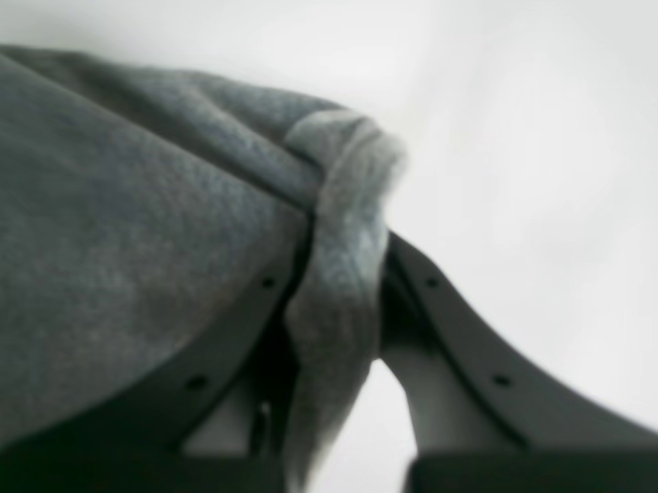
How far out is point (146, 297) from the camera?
0.130m

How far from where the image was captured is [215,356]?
0.065m

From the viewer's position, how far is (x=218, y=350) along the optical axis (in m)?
0.066

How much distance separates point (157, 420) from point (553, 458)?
48 millimetres

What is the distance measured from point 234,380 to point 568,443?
4.7 cm

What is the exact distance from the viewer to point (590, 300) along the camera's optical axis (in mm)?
228

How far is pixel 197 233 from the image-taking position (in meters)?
0.129

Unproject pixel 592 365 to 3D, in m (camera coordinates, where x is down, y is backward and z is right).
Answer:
(0.075, -0.225, 0.165)

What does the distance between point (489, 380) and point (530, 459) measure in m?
0.021

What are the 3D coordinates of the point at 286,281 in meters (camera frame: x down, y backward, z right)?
(0.008, -0.086, -0.010)

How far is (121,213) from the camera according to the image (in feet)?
0.429

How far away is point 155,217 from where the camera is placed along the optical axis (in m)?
0.131

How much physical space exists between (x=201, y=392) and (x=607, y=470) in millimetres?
51

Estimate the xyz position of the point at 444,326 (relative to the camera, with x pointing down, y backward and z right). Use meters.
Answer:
(0.015, -0.069, 0.022)

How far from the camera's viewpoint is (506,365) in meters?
0.059

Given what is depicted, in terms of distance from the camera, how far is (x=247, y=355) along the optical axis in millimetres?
65

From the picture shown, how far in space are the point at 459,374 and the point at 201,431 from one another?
39 millimetres

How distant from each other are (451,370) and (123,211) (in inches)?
4.63
